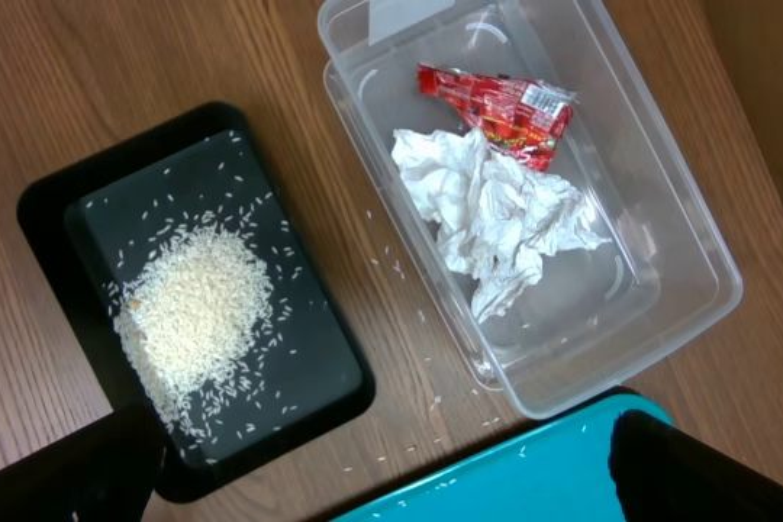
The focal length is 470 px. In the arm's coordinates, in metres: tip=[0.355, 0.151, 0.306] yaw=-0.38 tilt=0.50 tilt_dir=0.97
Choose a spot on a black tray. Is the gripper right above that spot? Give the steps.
Black tray: at (321, 377)
Where the gripper would land: (345, 314)
Offset right in the picture ≈ -0.021 m
Offset up in the picture ≈ -0.053 m
Picture right, in the arm's axes = (cos(yaw), sin(yaw)) = (cos(-0.38), sin(-0.38)) = (0.929, -0.371)
Picture up, in the arm's axes = (-sin(yaw), cos(yaw)) = (0.371, 0.929)
Move = offset right × picture right + offset up × picture up = -0.021 × (0.929, -0.371) + (-0.053) × (0.371, 0.929) = (-0.039, -0.041) m
New position = tip + move = (0.355, 0.151) + (-0.039, -0.041) = (0.316, 0.110) m
Distance to move = √((-0.039)² + (-0.041)²) = 0.057 m
Lined up (within 0.02 m)? 0.057 ≥ 0.02, so no
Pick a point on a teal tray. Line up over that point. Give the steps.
Teal tray: at (537, 479)
Where the gripper would land: (345, 314)
Offset right in the picture ≈ 0.170 m
Offset up in the picture ≈ -0.145 m
Picture right, in the arm's axes = (cos(yaw), sin(yaw)) = (cos(-0.38), sin(-0.38)) = (0.929, -0.371)
Picture up, in the arm's axes = (-sin(yaw), cos(yaw)) = (0.371, 0.929)
Move = offset right × picture right + offset up × picture up = 0.170 × (0.929, -0.371) + (-0.145) × (0.371, 0.929) = (0.104, -0.198) m
New position = tip + move = (0.355, 0.151) + (0.104, -0.198) = (0.459, -0.047) m
Distance to move = √(0.104² + (-0.198)²) = 0.224 m
Lined up before moving (within 0.02 m)? 0.224 ≥ 0.02, so no
